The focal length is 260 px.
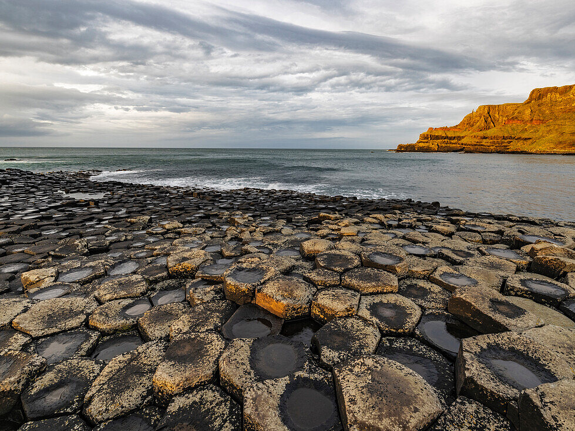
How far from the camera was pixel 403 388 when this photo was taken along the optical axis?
1.91 metres

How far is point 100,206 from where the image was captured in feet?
36.4

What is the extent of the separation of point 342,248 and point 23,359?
4361 millimetres

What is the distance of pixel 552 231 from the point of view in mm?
6057

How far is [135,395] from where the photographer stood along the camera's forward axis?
213cm

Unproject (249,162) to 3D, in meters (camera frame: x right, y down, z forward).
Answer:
(-7.60, -10.81, 52.73)

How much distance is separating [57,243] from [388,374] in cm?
729

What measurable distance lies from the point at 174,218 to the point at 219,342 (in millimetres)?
6989

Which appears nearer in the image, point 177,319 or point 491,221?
point 177,319

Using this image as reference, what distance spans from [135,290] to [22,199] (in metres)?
13.8

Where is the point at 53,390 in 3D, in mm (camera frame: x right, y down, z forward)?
(-1975, 1483, 2281)

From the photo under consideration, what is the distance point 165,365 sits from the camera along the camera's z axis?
7.48ft

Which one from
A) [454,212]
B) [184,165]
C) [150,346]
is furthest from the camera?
[184,165]

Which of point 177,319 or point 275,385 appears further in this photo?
point 177,319

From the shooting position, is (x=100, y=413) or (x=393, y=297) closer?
(x=100, y=413)

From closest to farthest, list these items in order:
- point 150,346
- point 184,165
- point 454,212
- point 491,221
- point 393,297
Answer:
1. point 150,346
2. point 393,297
3. point 491,221
4. point 454,212
5. point 184,165

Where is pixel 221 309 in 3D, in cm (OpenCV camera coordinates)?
(-82, 118, 325)

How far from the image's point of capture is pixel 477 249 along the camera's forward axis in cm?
496

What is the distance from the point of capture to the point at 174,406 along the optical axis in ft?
6.56

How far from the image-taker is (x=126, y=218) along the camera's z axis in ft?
28.6

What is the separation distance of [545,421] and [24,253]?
8.16m

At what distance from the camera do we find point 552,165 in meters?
34.3

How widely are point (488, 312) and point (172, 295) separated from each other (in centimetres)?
403
